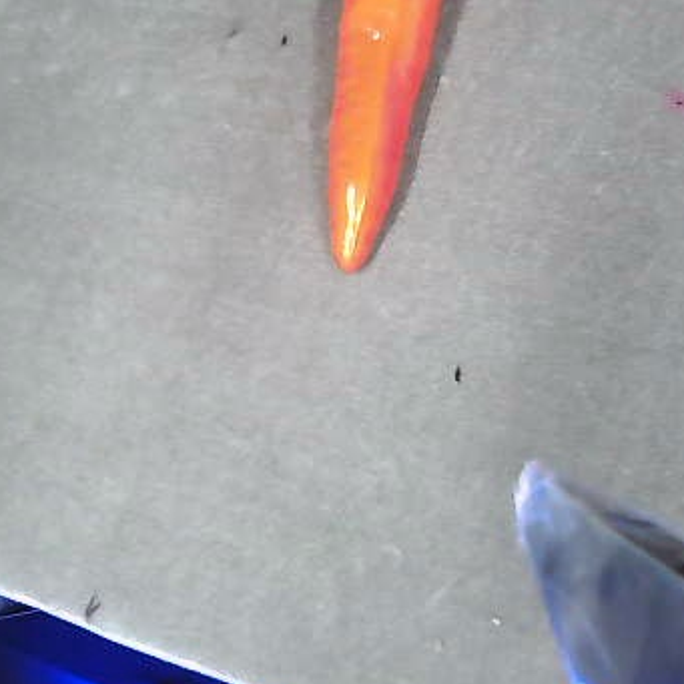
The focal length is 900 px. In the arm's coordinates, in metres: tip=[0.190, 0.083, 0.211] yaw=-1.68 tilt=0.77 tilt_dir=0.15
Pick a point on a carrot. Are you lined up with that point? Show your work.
Carrot: at (382, 85)
Spot straight below the gripper: (345, 592)
Error right in the picture ≈ 0.024 m
Error up in the picture ≈ 0.180 m
Picture right, in the arm's axes = (cos(yaw), sin(yaw)) = (cos(-1.68), sin(-1.68)) = (-0.109, -0.994)
Picture up, in the arm's axes = (-sin(yaw), cos(yaw)) = (0.994, -0.109)
Move = error right × picture right + error up × picture up = 0.024 × (-0.109, -0.994) + 0.180 × (0.994, -0.109) = (0.176, -0.043) m
Target = tip + move = (0.190, 0.083) + (0.176, -0.043) = (0.366, 0.040) m
Distance to move = √(0.176² + (-0.043)²) = 0.181 m
Lined up (within 0.02 m)? 0.181 ≥ 0.02, so no
